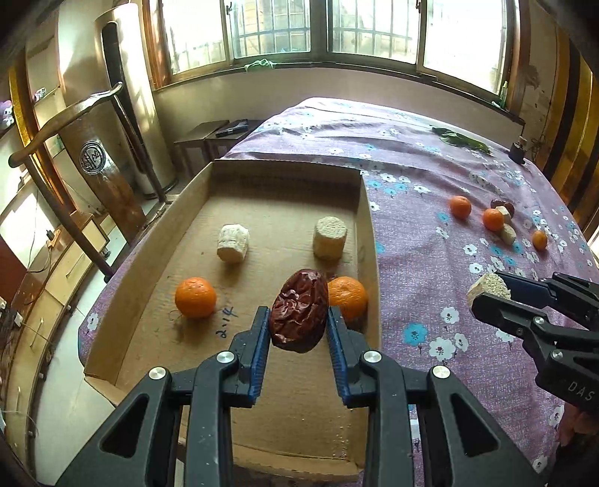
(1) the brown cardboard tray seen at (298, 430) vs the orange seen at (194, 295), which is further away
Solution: The orange.
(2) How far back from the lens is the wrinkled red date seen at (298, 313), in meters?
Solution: The camera is 0.107 meters from the wrinkled red date seen at (298, 313).
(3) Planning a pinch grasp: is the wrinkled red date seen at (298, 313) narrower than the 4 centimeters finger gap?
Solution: yep
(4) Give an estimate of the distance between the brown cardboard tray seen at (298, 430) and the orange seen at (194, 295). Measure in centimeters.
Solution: It comes to 12.6 centimeters.
